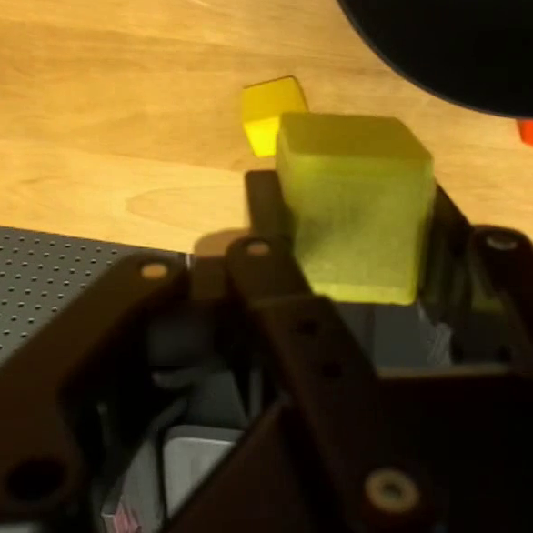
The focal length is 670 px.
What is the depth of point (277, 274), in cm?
11.4
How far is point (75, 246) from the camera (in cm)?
99.0
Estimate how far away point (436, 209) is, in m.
0.15
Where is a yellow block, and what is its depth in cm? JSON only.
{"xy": [359, 224], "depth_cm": 14.2}
